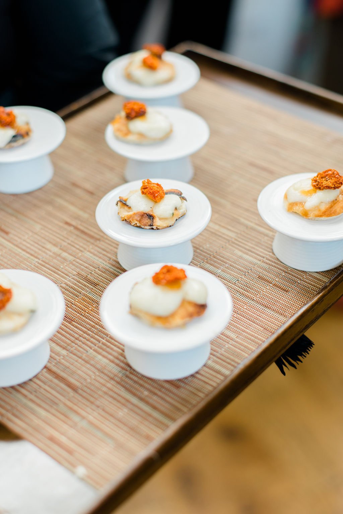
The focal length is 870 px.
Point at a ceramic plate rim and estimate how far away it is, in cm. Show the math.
Position in the image: (187, 331)
Edges: (99, 310), (231, 316)
Span in pixels = √((231 - 99)² + (316 - 310)²) = 132 px
Actual span ≈ 7.5 cm
Distance = focal length × actual span / span in pixels = 870 × 7.5 / 132 = 49.4 cm
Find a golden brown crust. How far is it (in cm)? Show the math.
Position in the image: (173, 318)
Edges: (131, 313), (205, 310)
Span in pixels = √((205 - 131)² + (313 - 310)²) = 74 px
Actual span ≈ 4.2 cm
Distance = focal length × actual span / span in pixels = 870 × 4.2 / 74 = 49.4 cm
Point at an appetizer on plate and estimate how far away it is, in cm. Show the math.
Position in the image: (168, 298)
Edges: (130, 302), (206, 295)
Span in pixels = √((206 - 130)² + (302 - 295)²) = 76 px
Actual span ≈ 4.4 cm
Distance = focal length × actual span / span in pixels = 870 × 4.4 / 76 = 50.4 cm
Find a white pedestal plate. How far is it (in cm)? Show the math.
Position in the image: (162, 341)
Edges: (101, 320), (220, 332)
Span in pixels = √((220 - 101)² + (332 - 320)²) = 120 px
Actual span ≈ 6.9 cm
Distance = focal length × actual span / span in pixels = 870 × 6.9 / 120 = 50.0 cm
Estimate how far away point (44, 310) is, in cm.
50.7
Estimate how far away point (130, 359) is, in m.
0.528
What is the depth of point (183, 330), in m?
0.492
